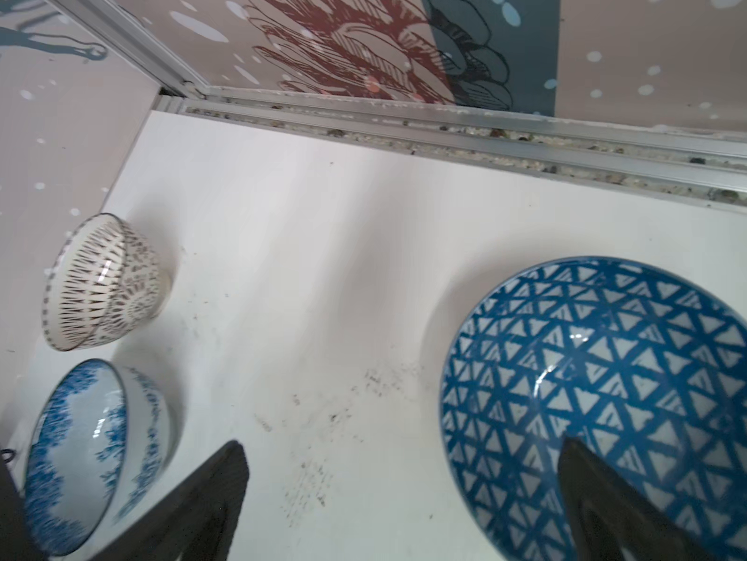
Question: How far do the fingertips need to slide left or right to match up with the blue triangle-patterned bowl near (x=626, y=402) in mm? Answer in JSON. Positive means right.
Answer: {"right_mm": 110}

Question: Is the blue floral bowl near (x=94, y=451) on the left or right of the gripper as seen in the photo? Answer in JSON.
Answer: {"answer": "left"}

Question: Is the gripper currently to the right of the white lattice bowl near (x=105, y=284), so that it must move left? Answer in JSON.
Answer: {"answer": true}

